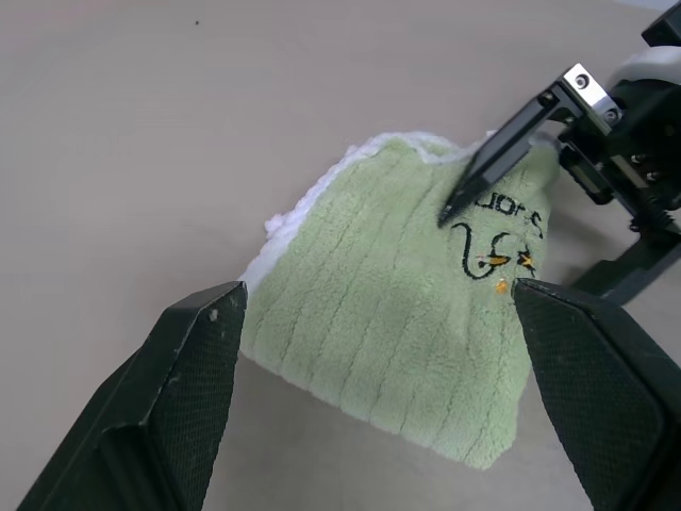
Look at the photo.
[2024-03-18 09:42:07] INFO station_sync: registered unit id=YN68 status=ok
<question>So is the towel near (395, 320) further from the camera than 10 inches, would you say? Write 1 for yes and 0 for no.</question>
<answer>0</answer>
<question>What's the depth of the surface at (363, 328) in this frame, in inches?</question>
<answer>About 6.0 inches.</answer>
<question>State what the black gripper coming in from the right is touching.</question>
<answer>The pale green cloth</answer>
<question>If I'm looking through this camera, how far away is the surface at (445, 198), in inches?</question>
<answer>7.6 inches, roughly.</answer>
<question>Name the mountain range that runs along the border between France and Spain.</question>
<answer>The Pyrenees</answer>
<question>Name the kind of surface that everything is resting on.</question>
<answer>A plain, greyish-beige flat surface</answer>
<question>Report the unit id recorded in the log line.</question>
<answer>YN68</answer>
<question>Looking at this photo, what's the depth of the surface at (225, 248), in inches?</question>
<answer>I'd say 7.2 inches.</answer>
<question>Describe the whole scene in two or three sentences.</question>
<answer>A pale green cloth with white edging and dark embroidery lies on a plain, light surface. Two dark gripper fingers reach in from the bottom corners of the view. Another black mechanical gripper comes in from the right and reaches over the cloth.</answer>
